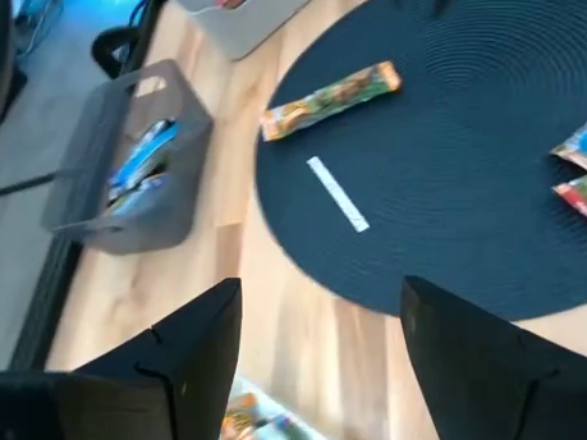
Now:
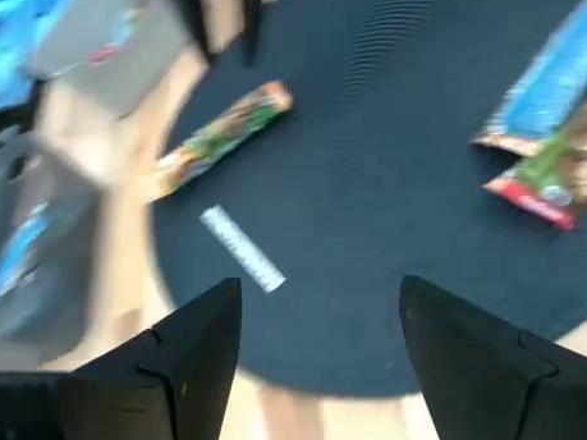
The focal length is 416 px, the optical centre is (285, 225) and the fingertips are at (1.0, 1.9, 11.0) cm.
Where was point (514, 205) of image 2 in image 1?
[571, 206]
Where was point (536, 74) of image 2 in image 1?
out of view
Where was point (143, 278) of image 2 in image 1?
[247, 200]
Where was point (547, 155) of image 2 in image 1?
out of view
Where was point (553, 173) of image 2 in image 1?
out of view
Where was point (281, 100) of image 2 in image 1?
[391, 81]
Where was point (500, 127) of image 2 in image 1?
[575, 146]
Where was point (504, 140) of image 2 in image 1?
[576, 156]
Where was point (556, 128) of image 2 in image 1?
out of view
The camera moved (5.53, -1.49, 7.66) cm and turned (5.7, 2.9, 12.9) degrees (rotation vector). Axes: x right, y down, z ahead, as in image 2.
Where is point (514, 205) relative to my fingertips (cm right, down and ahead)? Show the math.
In image 1: (571, 206)
Lens distortion: small, but the shift is too small to rely on once the turn is undone
Depth ≈ 21.7 cm
Right of the camera = (x - centre x) · depth / focal length = (514 - 285) · 21.7 / 416 = 11.9 cm
Down from the camera = (y - centre y) · depth / focal length = (205 - 225) · 21.7 / 416 = -1.0 cm
Offset = (right, down, depth) - fingertips = (11.9, -1.0, 21.7) - (1.0, 1.9, 11.0) = (10.9, -2.9, 10.7) cm
Is that point where the fingertips would close? no
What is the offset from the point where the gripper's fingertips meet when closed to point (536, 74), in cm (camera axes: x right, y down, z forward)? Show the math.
In image 1: out of view, so can't triangulate
Depth ≈ 22.2 cm
Right of the camera ≈ 13.6 cm
Down from the camera ≈ -8.2 cm
Offset = (right, down, depth) - fingertips = (13.6, -8.2, 22.2) - (1.0, 1.9, 11.0) = (12.6, -10.1, 11.2) cm
Is that point where the fingertips would close? no
